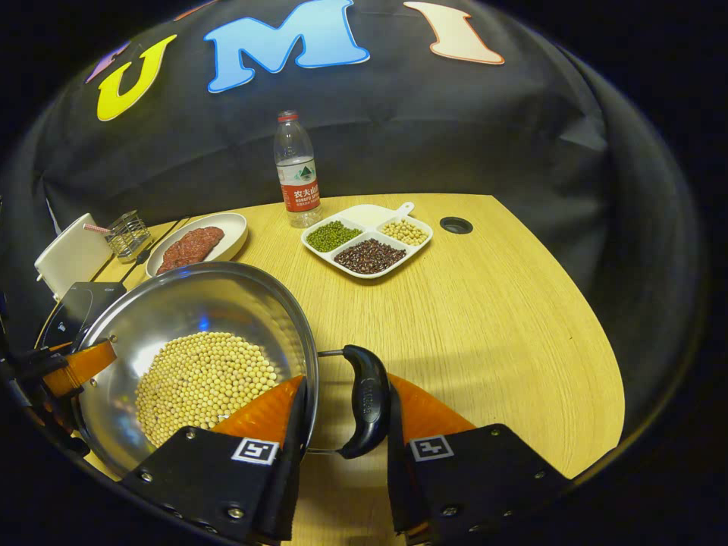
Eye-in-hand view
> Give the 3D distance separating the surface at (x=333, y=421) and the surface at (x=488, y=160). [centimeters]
56.2 centimeters.
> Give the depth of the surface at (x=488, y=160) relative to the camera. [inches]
16.6 inches.
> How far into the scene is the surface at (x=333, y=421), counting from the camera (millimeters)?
158 millimeters.
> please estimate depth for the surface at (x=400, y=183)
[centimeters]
47.4 centimeters.
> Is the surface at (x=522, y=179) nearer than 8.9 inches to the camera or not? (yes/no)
No.
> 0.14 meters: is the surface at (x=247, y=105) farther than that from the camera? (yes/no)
Yes.
